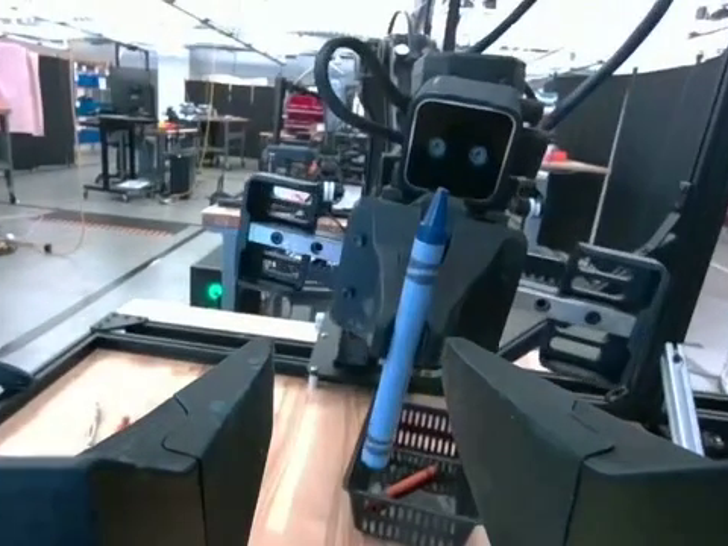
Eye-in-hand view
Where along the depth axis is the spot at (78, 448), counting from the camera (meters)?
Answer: The spot at (78, 448) sits about 0.465 meters away.
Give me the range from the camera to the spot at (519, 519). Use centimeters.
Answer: The spot at (519, 519) sits about 7.6 centimeters away.
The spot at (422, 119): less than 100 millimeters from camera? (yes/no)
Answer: No.
